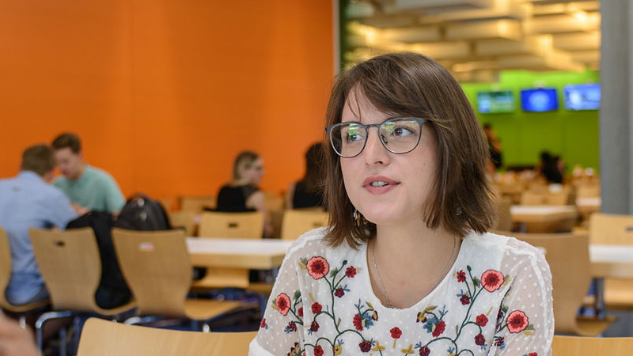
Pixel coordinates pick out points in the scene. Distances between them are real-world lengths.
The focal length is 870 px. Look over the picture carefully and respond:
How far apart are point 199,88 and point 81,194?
320 centimetres

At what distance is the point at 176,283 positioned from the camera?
4.16m

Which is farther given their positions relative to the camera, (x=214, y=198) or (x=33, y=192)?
(x=214, y=198)

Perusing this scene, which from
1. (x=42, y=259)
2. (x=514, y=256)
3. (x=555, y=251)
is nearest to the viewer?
(x=514, y=256)

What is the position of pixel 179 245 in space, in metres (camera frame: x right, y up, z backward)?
(-0.65, -0.32, -4.09)

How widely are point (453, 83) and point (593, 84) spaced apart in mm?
21133

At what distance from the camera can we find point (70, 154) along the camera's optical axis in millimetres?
6229

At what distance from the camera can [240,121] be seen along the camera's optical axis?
33.0ft

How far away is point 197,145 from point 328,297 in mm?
7869

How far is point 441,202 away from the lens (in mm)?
1565

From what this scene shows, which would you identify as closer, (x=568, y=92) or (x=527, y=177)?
(x=527, y=177)

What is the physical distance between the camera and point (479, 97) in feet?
76.8

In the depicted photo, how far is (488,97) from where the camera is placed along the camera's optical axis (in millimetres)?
23152

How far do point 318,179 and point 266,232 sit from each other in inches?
168

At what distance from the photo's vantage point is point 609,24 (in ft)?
18.2

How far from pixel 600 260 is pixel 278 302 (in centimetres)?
244

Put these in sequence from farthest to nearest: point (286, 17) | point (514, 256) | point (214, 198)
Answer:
point (286, 17) → point (214, 198) → point (514, 256)

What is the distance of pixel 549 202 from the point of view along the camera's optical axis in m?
8.98

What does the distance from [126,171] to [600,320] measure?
216 inches

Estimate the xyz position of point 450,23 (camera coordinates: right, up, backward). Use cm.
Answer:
(207, 239, -1368)

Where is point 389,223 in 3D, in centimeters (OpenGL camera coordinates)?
(13, -8, -159)

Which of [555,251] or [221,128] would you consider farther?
[221,128]

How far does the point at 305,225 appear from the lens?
5.30 m
